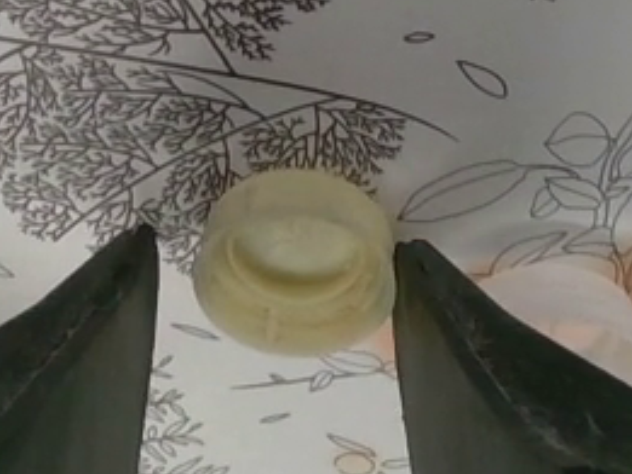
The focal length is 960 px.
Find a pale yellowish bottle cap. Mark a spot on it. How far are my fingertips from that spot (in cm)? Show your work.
Where the fingertips would meet: at (272, 254), depth: about 14.9 cm
Pale yellowish bottle cap: at (291, 269), depth: about 14.5 cm
Ahead = object depth - fingertip depth = 14.5 - 14.9 = -0.4 cm
Right of the fingertips: about 0.3 cm
Down from the fingertips: about 0.2 cm
Straight-line distance = sqrt(ahead^2 + right^2 + down^2) = sqrt((-0.4)^2 + 0.3^2 + 0.2^2) = 0.5 cm
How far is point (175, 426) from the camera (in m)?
0.184
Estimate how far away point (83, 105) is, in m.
0.140
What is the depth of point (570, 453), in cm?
6.4
